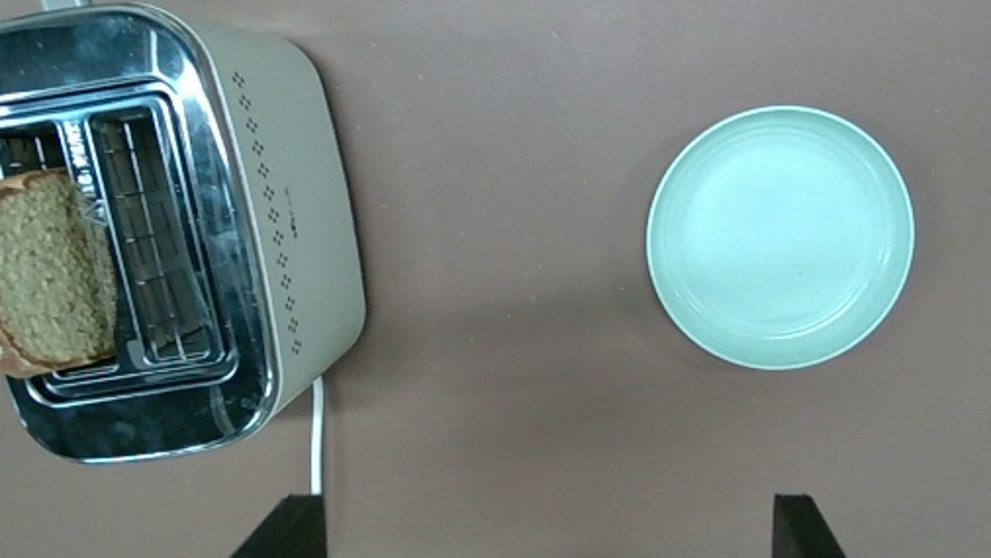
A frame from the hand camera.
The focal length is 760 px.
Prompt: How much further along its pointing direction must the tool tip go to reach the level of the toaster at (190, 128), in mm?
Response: 243 millimeters forward.

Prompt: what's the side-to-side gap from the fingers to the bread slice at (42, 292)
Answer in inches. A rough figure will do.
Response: Around 11 inches left.

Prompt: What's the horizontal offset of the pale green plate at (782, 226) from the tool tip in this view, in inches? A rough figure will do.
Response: It comes to 6 inches right.

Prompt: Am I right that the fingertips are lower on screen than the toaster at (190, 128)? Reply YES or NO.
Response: YES.

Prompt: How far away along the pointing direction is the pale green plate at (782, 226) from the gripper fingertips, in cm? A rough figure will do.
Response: Around 42 centimeters forward.

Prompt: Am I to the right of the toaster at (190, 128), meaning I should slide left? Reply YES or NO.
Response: YES.

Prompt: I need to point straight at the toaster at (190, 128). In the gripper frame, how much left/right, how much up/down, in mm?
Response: It's 206 millimeters left and 92 millimeters up in the gripper's frame.

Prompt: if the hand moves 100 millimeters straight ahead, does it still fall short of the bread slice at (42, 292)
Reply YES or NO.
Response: YES.

